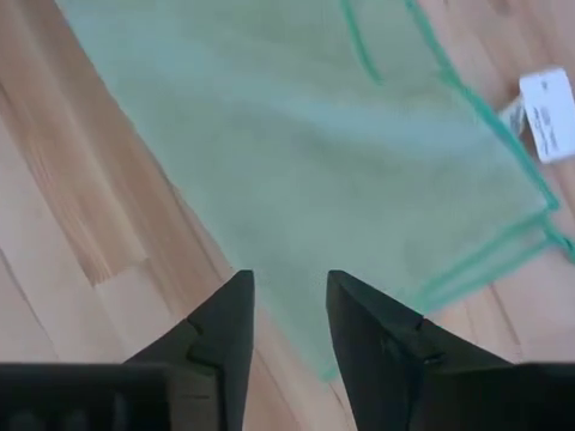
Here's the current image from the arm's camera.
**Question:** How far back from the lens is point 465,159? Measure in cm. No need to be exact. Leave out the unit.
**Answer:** 24

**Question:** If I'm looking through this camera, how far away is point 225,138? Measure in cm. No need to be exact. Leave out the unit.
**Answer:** 24

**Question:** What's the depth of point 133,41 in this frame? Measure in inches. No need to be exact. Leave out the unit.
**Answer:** 9

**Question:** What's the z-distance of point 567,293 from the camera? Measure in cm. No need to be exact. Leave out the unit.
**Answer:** 25

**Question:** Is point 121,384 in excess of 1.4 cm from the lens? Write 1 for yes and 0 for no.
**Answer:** 1

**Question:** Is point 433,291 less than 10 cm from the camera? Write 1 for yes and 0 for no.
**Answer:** 0

